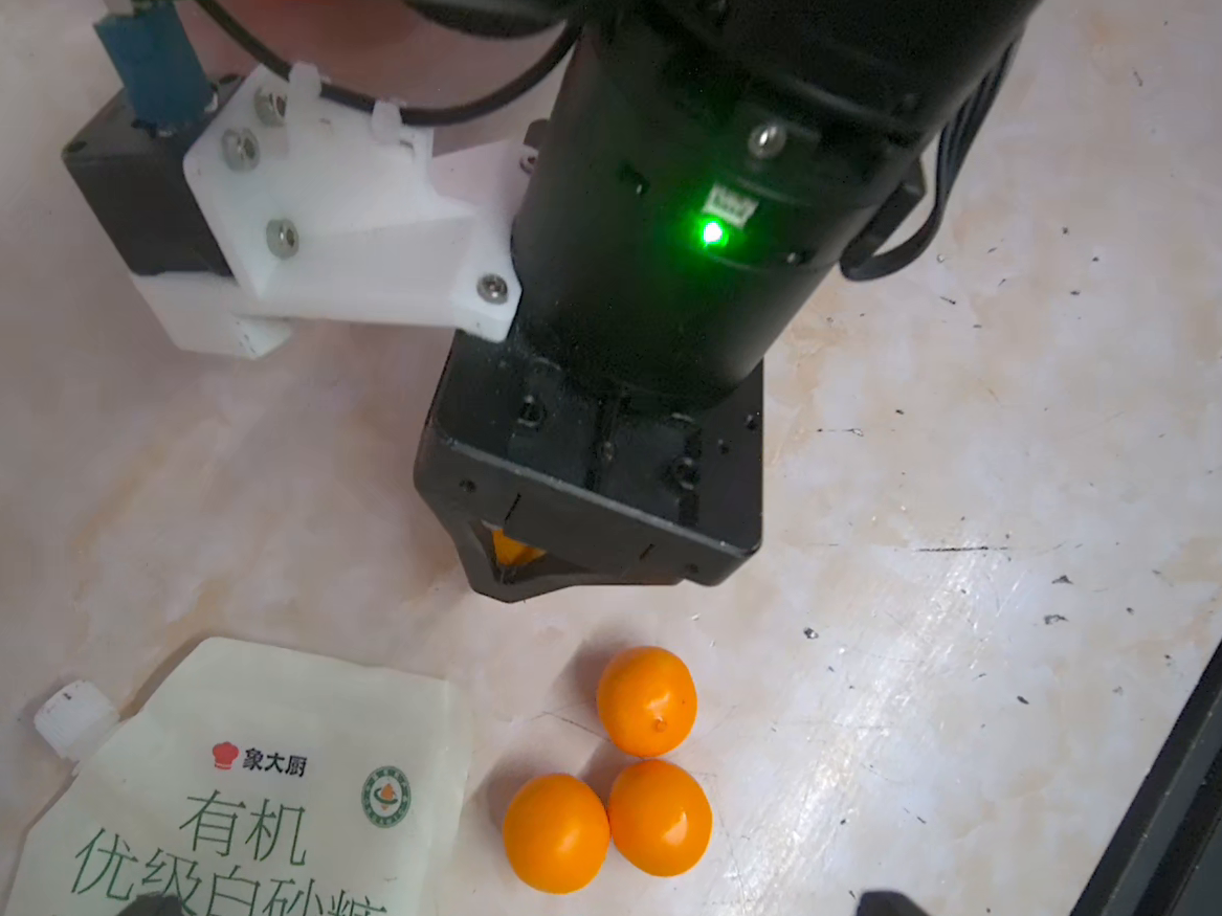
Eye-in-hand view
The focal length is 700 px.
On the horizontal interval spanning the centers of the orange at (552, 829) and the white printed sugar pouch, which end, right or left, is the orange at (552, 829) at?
Right
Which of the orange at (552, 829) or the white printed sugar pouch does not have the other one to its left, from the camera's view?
The white printed sugar pouch
